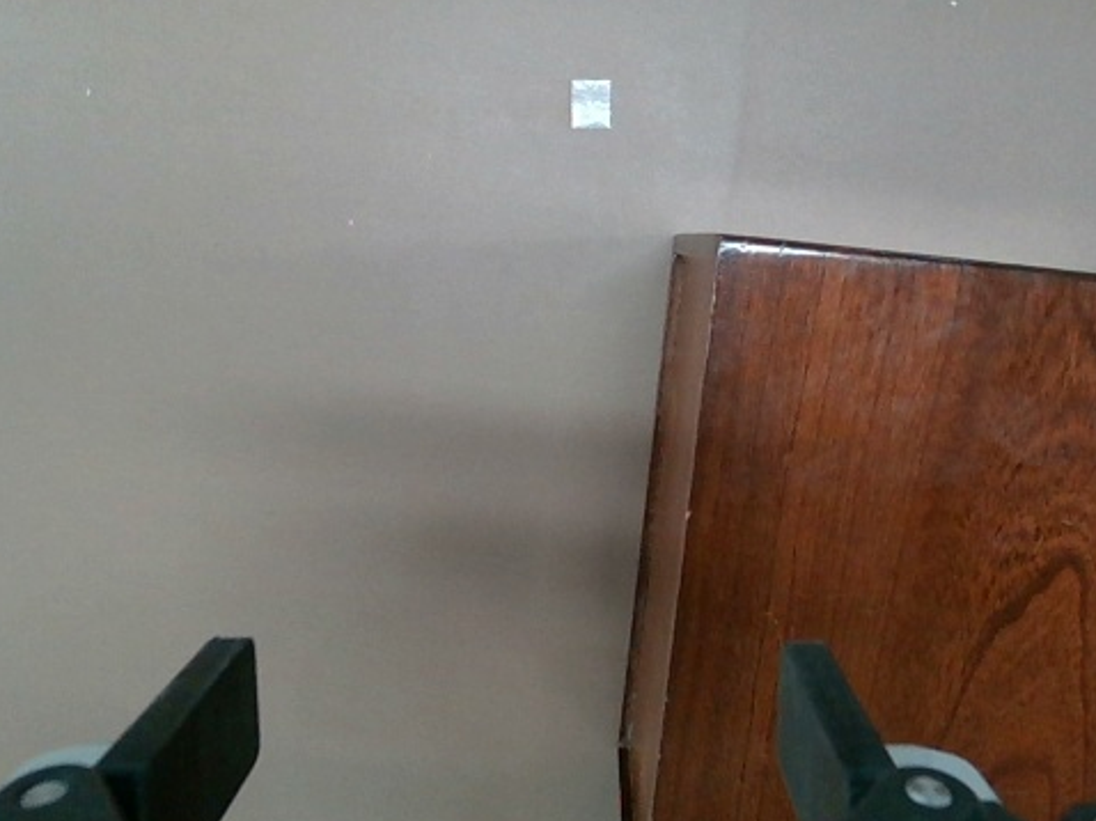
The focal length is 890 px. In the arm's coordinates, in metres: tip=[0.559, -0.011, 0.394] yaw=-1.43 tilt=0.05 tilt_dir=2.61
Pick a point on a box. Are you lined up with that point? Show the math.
Box: at (980, 526)
Spot straight below the gripper: (576, 348)
Offset right in the image ≈ 0.168 m
Offset up in the image ≈ -0.045 m
Image right, in the arm's axes = (cos(yaw), sin(yaw)) = (cos(-1.43), sin(-1.43)) = (0.140, -0.990)
Image up, in the arm's axes = (-sin(yaw), cos(yaw)) = (0.990, 0.140)
Move = offset right × image right + offset up × image up = 0.168 × (0.140, -0.990) + (-0.045) × (0.990, 0.140) = (-0.021, -0.173) m
Goal = tip + move = (0.559, -0.011) + (-0.021, -0.173) = (0.538, -0.184) m
Distance to move = √((-0.021)² + (-0.173)²) = 0.174 m
Lined up (within 0.02 m)? 0.174 ≥ 0.02, so no
